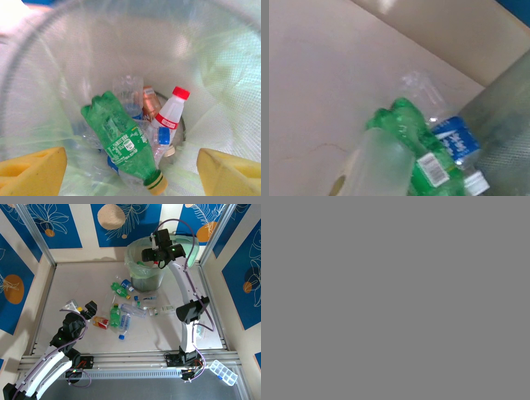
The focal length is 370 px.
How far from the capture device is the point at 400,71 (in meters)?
0.54

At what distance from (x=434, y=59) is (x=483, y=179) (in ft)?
0.90

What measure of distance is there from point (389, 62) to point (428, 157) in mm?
211

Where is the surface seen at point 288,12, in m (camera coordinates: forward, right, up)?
(0.451, -0.141, 0.108)

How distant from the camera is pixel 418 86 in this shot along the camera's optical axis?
436 mm

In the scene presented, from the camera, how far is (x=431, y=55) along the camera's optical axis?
2.107 ft

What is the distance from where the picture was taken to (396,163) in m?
0.33

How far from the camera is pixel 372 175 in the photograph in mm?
303

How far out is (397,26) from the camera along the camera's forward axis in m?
0.65

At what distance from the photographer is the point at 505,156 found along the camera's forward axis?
43.0cm

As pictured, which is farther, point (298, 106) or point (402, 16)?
point (402, 16)

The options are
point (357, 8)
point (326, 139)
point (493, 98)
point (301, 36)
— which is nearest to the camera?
point (326, 139)

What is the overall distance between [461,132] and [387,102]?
105mm

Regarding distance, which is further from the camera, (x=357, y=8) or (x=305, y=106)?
(x=357, y=8)

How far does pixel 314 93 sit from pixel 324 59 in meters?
0.07

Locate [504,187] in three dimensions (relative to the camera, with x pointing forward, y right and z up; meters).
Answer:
(0.439, 0.123, -0.106)

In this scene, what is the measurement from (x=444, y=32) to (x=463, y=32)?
0.03 m

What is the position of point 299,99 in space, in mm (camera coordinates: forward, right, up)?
(375, -104, -1)

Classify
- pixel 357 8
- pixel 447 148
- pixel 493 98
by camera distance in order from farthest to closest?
pixel 357 8 → pixel 493 98 → pixel 447 148

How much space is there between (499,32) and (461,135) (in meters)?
0.31

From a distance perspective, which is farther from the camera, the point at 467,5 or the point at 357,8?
the point at 467,5

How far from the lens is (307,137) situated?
35.0cm

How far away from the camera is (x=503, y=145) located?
432mm
